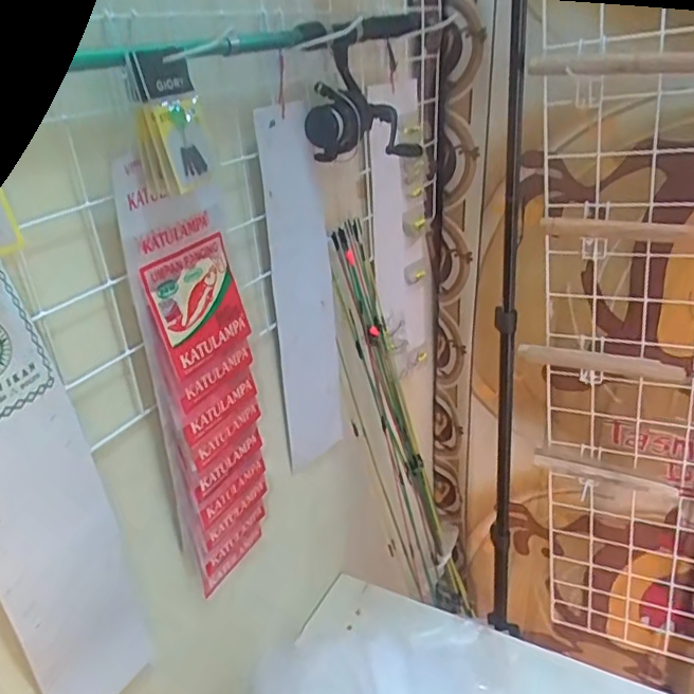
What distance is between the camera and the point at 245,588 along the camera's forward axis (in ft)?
2.529

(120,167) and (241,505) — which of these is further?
(241,505)

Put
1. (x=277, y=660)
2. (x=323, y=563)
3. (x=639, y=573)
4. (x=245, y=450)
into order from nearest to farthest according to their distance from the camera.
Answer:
(x=245, y=450) → (x=277, y=660) → (x=323, y=563) → (x=639, y=573)

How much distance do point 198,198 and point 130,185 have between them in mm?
77

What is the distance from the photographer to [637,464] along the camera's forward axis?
86.6 cm

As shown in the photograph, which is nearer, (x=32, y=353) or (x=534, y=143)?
(x=32, y=353)

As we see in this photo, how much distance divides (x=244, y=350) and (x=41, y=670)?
0.300 metres

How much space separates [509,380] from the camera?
90.8 centimetres

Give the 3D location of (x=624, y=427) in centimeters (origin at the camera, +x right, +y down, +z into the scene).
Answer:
(42.8, 12.5, 95.0)

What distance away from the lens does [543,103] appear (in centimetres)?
70.8

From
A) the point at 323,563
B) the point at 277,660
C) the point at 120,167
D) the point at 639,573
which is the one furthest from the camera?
the point at 639,573

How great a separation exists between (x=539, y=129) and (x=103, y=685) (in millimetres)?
756

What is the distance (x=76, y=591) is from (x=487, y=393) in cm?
72.2

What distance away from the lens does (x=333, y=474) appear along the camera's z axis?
0.840 m

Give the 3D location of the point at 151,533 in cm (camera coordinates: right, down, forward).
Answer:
(-21.6, 20.7, 68.4)

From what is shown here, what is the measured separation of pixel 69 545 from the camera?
46.7 cm

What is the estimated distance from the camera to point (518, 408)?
1054mm

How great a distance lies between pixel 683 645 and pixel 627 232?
708 millimetres

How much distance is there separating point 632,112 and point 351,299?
406 mm

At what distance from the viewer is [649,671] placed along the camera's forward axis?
113.0 cm

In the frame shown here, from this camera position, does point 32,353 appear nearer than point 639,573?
Yes

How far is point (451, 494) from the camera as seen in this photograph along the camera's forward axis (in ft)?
3.894

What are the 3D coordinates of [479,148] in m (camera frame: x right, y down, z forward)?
(0.195, -0.291, 0.905)
